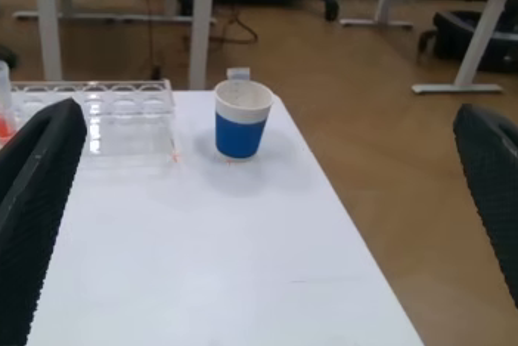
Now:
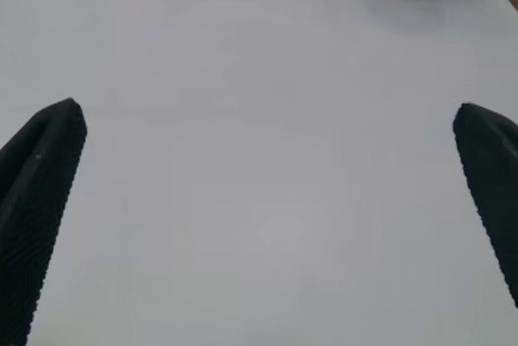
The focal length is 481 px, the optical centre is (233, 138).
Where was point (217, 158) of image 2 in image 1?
out of view
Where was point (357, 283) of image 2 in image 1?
out of view
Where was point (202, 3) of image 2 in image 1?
[77, 196]
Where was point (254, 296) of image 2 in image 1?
out of view
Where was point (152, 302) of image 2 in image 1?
out of view
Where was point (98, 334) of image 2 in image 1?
out of view
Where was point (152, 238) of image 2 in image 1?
out of view
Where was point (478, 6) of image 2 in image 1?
[290, 161]
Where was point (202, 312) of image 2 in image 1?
out of view
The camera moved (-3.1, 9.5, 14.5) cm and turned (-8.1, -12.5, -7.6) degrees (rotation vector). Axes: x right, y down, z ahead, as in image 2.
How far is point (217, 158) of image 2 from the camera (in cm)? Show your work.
Match in image 1: out of view, so can't triangulate
Depth ≈ 30.9 cm
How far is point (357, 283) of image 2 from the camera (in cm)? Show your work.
Match in image 1: out of view, so can't triangulate
Depth ≈ 25.2 cm
